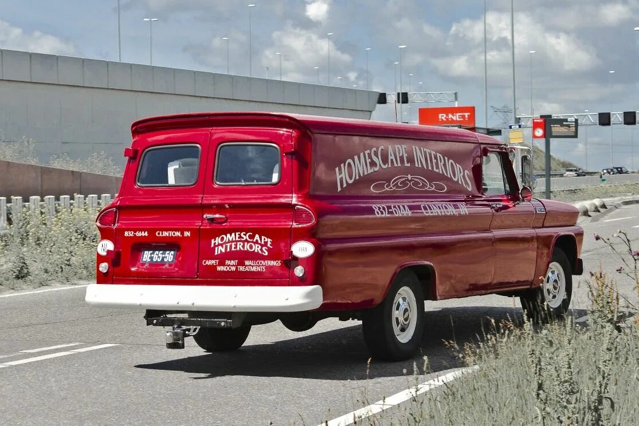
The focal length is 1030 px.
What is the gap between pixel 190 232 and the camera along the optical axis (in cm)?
804

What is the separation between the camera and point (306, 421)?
20.9 feet

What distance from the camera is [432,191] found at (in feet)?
30.1

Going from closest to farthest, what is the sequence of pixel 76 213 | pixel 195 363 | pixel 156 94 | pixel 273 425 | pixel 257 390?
pixel 273 425 → pixel 257 390 → pixel 195 363 → pixel 76 213 → pixel 156 94

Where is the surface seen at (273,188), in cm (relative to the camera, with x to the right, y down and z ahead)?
(-35, -18, 784)

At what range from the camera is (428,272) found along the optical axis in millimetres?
8938

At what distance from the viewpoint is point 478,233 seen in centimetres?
950

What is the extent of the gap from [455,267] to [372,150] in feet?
4.52

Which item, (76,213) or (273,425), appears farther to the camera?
(76,213)

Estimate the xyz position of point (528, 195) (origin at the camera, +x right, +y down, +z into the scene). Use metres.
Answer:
(2.09, -0.18, 10.38)

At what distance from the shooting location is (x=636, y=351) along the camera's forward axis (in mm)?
6660

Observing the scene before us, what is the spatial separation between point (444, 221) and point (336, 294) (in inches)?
65.4

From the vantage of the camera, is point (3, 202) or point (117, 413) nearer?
point (117, 413)

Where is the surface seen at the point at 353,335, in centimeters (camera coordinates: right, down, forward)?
(34, 121, 1024)

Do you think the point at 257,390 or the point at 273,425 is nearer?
the point at 273,425

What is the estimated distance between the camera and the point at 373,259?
320 inches

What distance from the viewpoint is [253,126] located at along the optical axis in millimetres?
8109

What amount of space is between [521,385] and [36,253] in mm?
13369

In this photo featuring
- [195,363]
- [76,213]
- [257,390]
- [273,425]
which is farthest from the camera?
[76,213]

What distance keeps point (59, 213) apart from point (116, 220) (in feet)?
41.4

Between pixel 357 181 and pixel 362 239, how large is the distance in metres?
0.52

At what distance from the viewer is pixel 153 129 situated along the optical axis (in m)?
8.73

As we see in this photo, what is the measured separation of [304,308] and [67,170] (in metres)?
23.0
